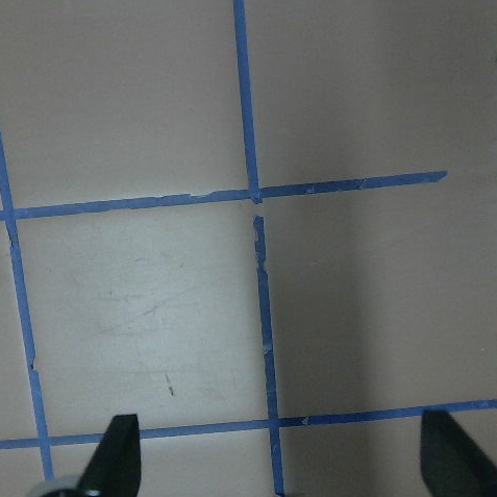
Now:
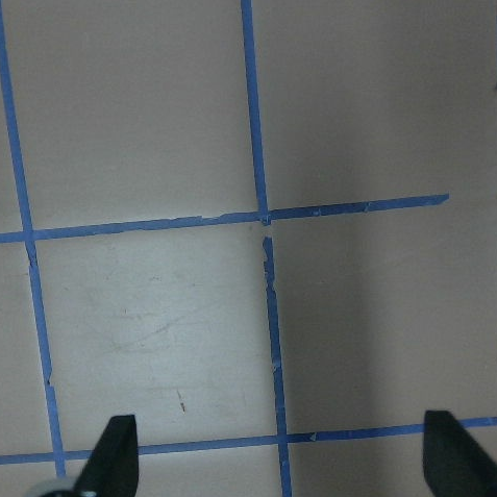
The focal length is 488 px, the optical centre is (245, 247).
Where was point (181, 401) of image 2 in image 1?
[170, 385]
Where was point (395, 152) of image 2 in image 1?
[391, 127]
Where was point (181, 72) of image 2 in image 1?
[167, 41]
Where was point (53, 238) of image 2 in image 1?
[35, 217]
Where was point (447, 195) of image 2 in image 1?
[445, 172]
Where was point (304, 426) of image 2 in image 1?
[296, 410]
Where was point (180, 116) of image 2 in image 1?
[167, 88]
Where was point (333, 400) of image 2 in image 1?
[326, 384]
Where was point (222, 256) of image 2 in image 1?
[211, 236]
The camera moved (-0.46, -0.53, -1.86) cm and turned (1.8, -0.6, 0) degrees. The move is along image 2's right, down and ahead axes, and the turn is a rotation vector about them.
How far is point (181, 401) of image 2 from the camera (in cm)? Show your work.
Match in image 1: (170, 385)
Lens distortion: small
Without the rotation = (170, 385) rotated by (-1.8, 0.6, 0) degrees = (175, 401)
Disparity in x = 175 - 181 = -6 px, too small to triangulate
Depth by eye ≈ 51.8 cm
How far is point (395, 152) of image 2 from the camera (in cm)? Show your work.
Match in image 1: (391, 127)
Lens distortion: small
Without the rotation = (391, 127) rotated by (-1.8, 0.6, 0) degrees = (396, 143)
Disparity in y = 143 - 152 = -9 px, too small to triangulate
Depth by eye ≈ 48.3 cm
